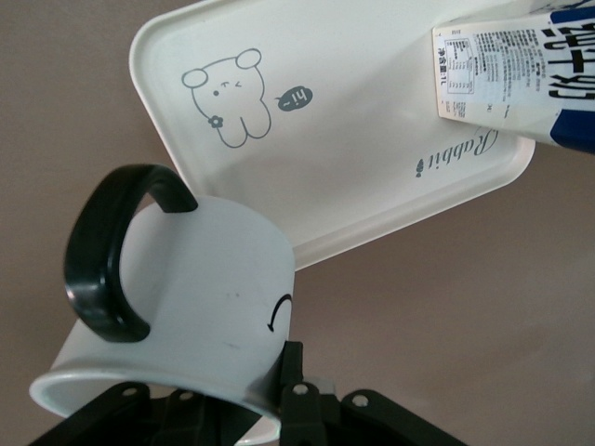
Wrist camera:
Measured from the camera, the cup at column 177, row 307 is 12.1 cm away.
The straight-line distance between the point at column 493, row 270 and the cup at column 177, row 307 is 38.4 cm.
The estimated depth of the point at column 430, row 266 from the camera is 38.0 cm.
